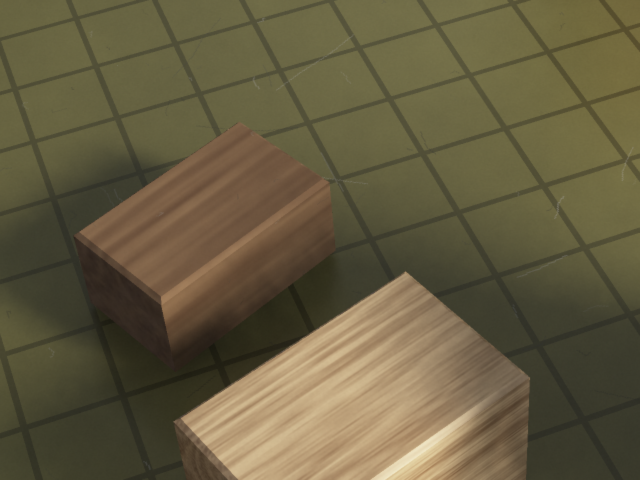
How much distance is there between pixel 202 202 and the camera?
16.82 inches

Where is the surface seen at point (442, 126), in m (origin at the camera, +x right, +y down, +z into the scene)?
(0.037, -0.034, 0.484)

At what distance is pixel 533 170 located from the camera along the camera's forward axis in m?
0.468

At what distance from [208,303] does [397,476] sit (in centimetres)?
9.5

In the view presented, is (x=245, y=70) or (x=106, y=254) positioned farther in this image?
(x=245, y=70)

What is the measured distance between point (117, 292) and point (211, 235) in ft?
0.096

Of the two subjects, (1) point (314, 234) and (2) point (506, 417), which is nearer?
(2) point (506, 417)

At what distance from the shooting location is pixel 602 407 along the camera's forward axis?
40.8 cm

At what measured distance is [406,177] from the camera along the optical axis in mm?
470

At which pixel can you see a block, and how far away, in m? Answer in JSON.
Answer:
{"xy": [207, 244], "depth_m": 0.417}

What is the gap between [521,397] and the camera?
0.359m

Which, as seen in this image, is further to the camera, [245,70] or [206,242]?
[245,70]

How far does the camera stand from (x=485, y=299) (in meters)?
0.436

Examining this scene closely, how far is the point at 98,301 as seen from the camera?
438 mm

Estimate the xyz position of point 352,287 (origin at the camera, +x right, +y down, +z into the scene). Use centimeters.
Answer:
(0.9, 1.3, 44.2)

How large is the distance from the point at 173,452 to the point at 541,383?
0.095 meters

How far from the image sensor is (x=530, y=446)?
402mm
